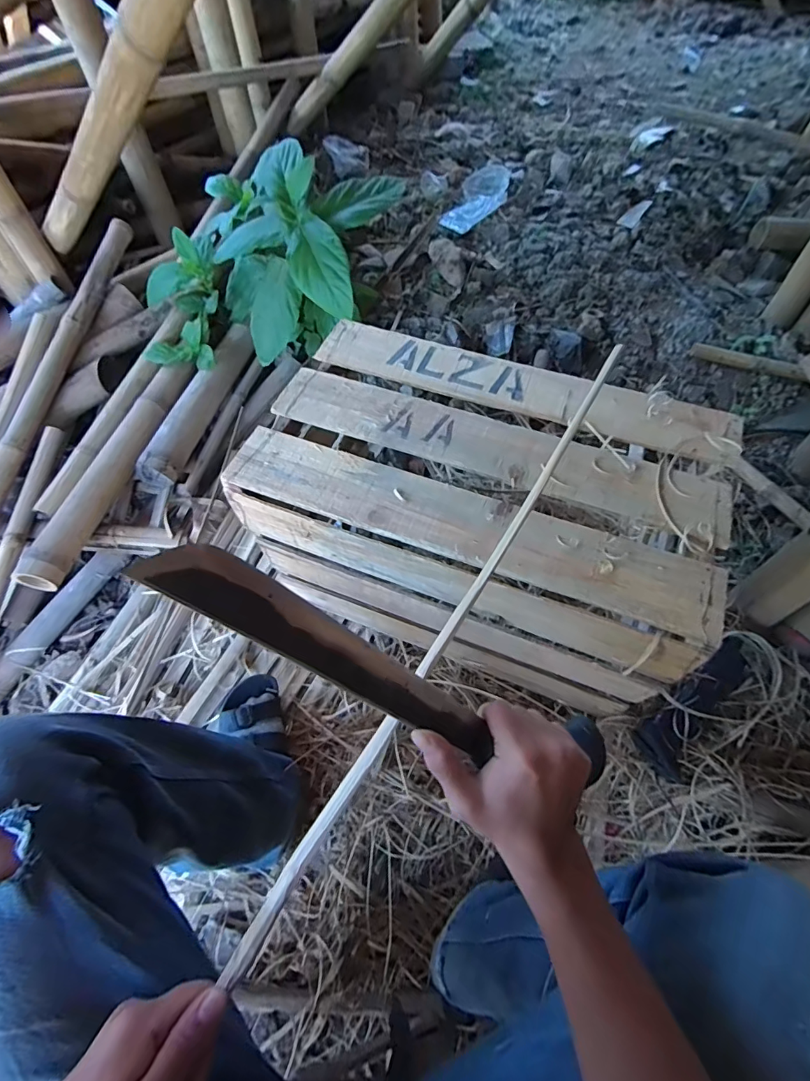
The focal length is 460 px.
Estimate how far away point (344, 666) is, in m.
0.332
